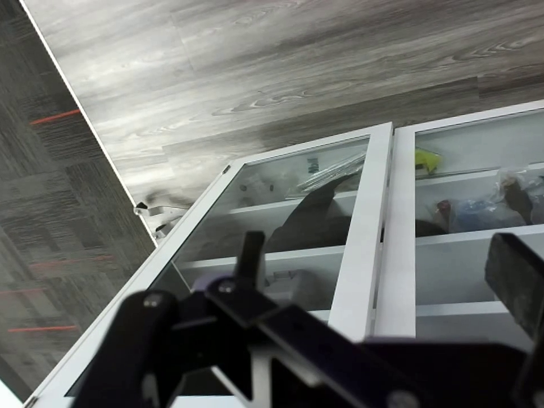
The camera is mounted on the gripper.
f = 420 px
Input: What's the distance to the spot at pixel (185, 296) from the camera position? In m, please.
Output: roughly 1.08 m
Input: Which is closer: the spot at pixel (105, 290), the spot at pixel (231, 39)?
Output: the spot at pixel (231, 39)
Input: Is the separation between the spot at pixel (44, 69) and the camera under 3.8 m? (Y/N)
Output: Y
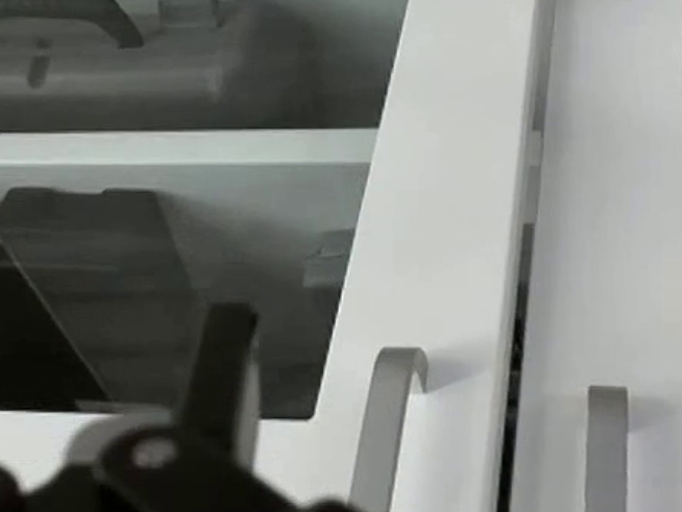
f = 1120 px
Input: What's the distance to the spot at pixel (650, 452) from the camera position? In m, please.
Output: roughly 0.38 m
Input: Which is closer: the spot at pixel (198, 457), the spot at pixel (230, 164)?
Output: the spot at pixel (198, 457)
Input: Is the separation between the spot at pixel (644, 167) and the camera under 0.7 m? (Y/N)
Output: Y
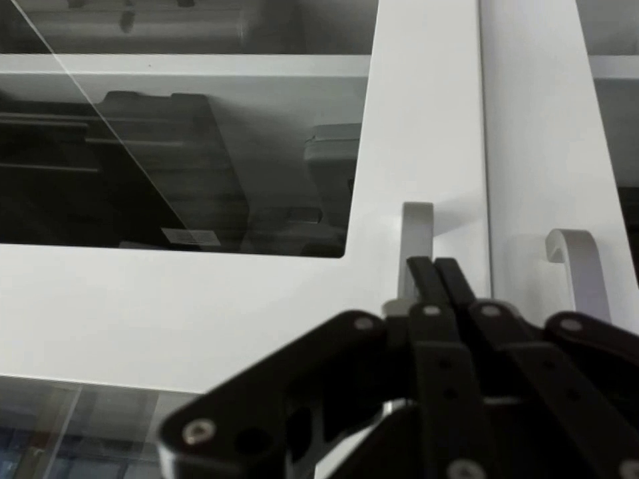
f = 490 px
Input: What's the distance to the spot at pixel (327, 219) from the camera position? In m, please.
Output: roughly 0.51 m
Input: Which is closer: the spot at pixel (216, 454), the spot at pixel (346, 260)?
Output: the spot at pixel (216, 454)
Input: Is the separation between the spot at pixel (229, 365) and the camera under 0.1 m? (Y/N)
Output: N
